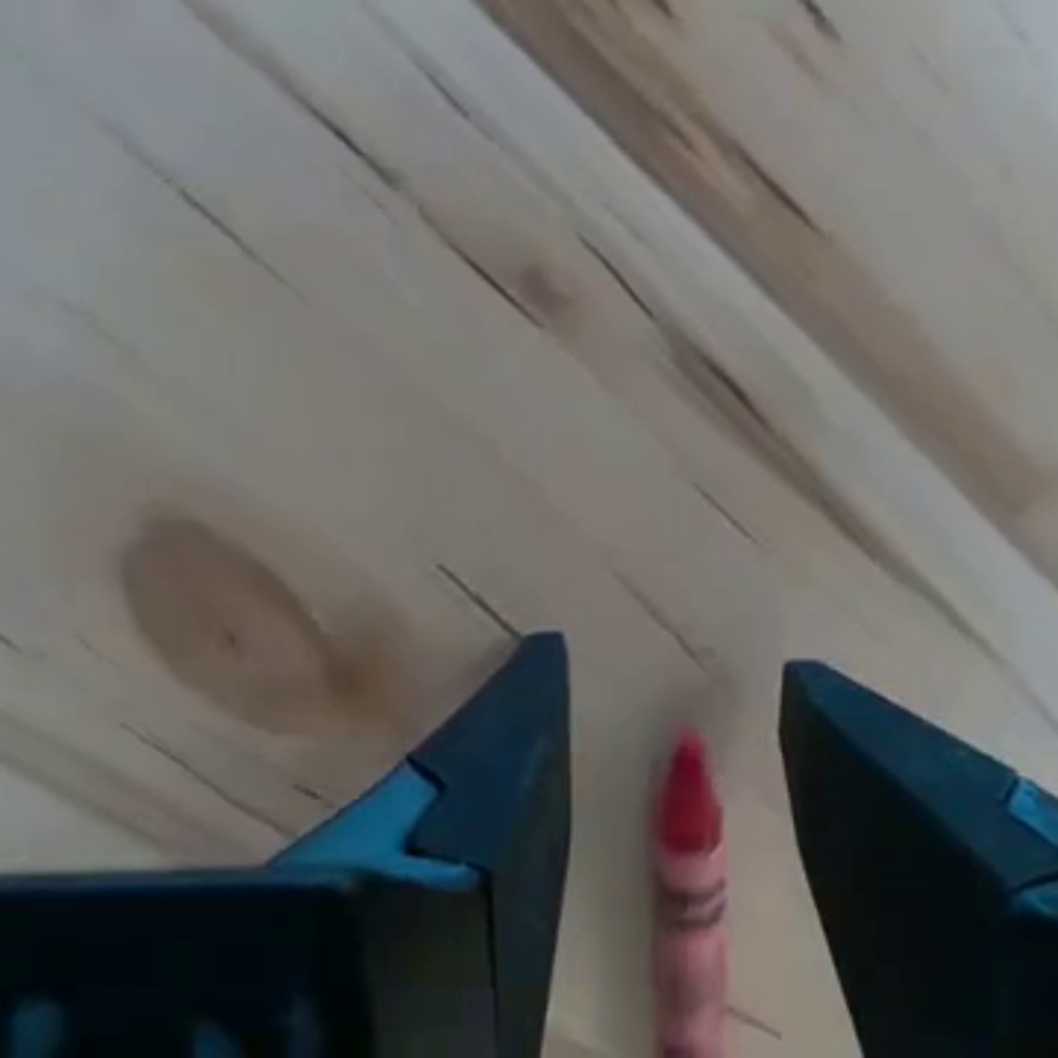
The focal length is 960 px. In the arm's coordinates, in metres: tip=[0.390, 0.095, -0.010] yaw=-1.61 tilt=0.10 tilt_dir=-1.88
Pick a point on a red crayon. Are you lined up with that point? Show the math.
Red crayon: at (695, 938)
Spot straight below the gripper: (699, 693)
Gap right in the image ≈ -0.001 m
Gap up in the image ≈ -0.031 m
Image right, in the arm's axes = (cos(yaw), sin(yaw)) = (cos(-1.61), sin(-1.61)) = (-0.039, -0.999)
Image up, in the arm's axes = (-sin(yaw), cos(yaw)) = (0.999, -0.039)
Move = gap right × image right + gap up × image up = -0.001 × (-0.039, -0.999) + (-0.031) × (0.999, -0.039) = (-0.031, 0.002) m
New position = tip + move = (0.390, 0.095) + (-0.031, 0.002) = (0.359, 0.097) m
Distance to move = √((-0.031)² + 0.002²) = 0.031 m
Lined up (within 0.02 m)? 0.031 ≥ 0.02, so no
